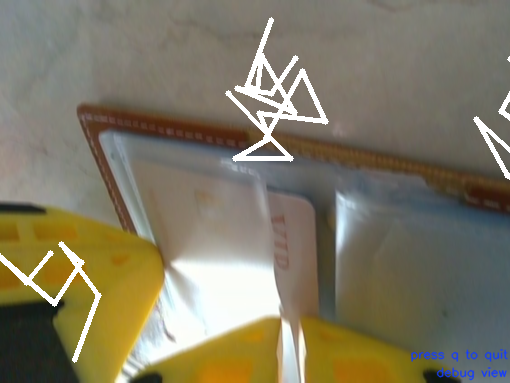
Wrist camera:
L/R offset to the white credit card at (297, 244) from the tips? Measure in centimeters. right by 0.1 cm
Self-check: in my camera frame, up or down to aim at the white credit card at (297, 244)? up
